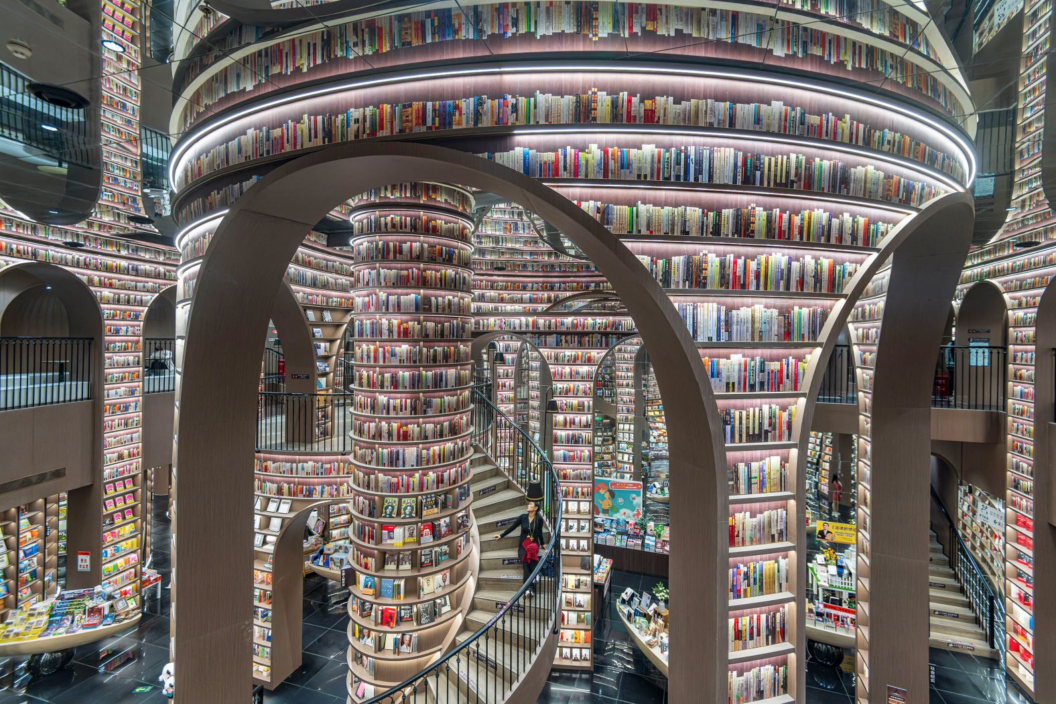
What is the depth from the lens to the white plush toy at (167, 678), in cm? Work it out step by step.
Edges: (169, 662), (170, 699)
Physical size across the view ~ 33.2 cm
Apparent size = sqrt((170 - 169)**2 + (699 - 662)**2) = 37 px
Focal length ~ 490 px
Depth = focal length * physical size / apparent size = 490 * 33.2 / 37 = 439.7 cm
